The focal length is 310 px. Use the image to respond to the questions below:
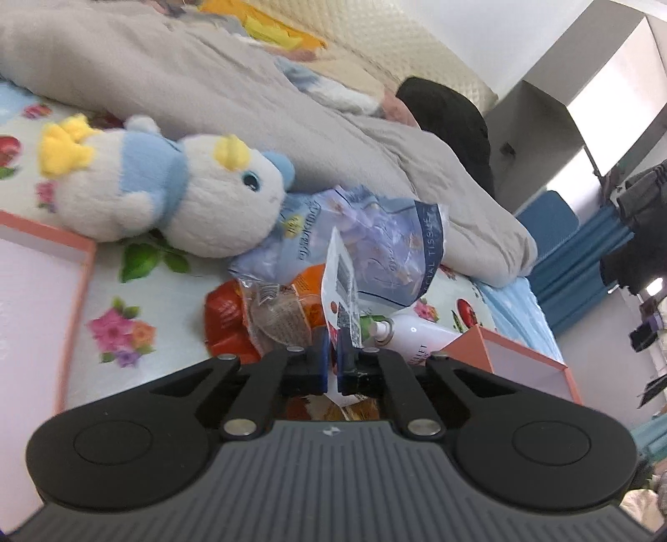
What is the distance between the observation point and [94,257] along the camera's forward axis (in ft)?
0.707

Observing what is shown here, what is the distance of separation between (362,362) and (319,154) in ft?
1.201

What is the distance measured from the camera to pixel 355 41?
1.366 metres

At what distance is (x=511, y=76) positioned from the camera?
60.89 inches

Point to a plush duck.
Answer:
(187, 196)

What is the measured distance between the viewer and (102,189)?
181mm

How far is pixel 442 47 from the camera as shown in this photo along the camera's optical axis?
55.19 inches

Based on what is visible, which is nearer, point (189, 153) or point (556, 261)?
point (189, 153)

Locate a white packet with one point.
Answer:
(342, 284)

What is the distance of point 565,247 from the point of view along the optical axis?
6.596ft

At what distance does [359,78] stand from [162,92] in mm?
699

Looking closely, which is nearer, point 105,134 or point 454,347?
point 105,134

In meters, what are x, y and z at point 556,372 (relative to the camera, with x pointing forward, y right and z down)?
(0.426, 0.401, 0.198)

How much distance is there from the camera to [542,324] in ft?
2.888

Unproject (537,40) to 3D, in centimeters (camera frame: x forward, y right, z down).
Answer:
(131.9, 134.8, -146.0)

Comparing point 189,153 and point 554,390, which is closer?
point 189,153

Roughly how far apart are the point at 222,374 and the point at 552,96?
80.32 inches

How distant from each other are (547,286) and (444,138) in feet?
6.009

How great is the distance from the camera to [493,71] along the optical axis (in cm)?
153.1

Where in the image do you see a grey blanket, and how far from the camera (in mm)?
(250, 84), 465 mm
